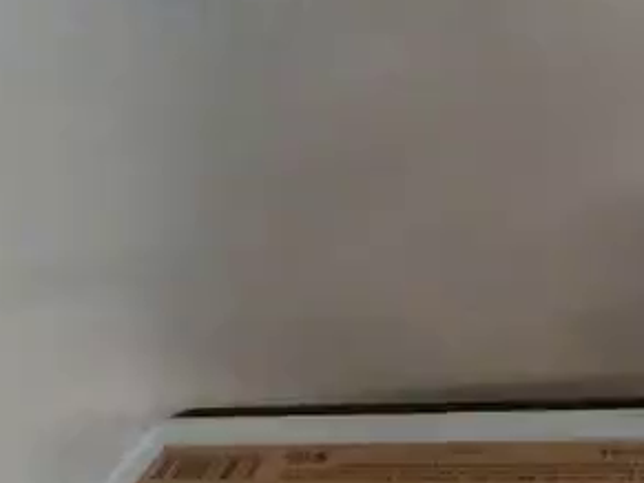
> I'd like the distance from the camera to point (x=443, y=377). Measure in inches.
9.4 in from the camera.
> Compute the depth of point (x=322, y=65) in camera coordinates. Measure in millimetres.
209 mm or so.
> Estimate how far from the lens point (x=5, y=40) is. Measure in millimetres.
That's 233 mm.
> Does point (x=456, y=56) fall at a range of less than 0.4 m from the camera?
Yep.
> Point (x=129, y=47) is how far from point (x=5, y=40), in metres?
The distance is about 0.036 m.
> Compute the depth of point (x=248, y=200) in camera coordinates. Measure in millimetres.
Roughly 232 mm.
